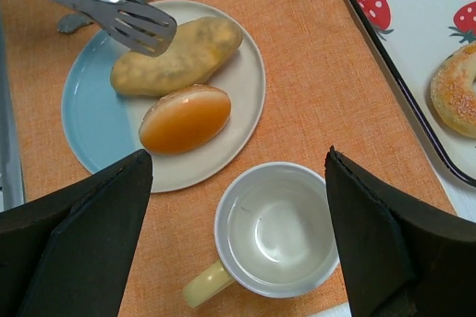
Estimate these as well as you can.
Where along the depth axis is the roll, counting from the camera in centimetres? approx. 30.4cm
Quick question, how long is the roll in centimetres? approx. 8.2cm
